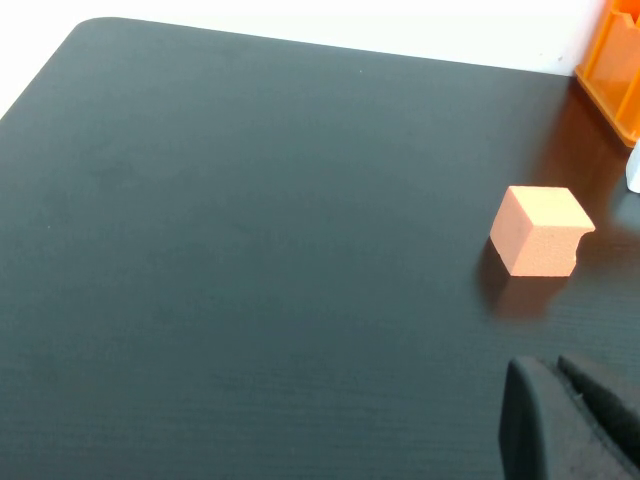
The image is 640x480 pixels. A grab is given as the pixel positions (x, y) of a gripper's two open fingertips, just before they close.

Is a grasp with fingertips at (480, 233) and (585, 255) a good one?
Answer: Yes

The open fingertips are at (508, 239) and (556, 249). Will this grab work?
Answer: No

